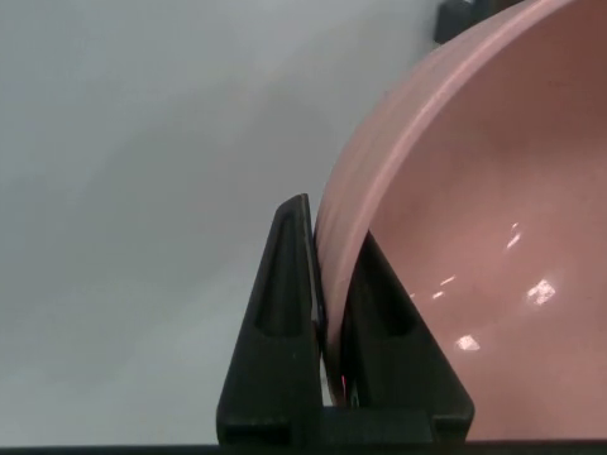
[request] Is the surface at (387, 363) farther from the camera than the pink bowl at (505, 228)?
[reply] no
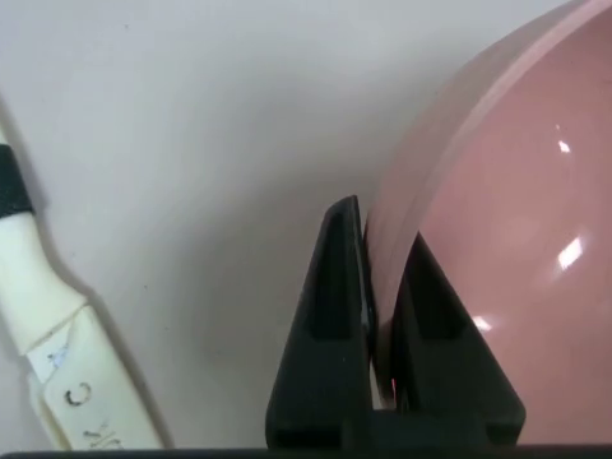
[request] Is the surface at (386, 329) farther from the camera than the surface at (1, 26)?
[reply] no
